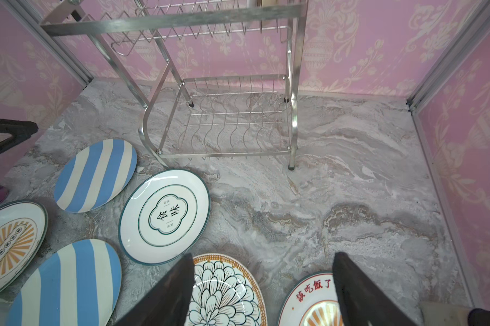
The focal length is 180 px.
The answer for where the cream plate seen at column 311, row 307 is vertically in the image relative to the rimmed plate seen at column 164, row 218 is down.
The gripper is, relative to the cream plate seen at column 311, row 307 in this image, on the left.
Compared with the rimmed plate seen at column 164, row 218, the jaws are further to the right in the image.
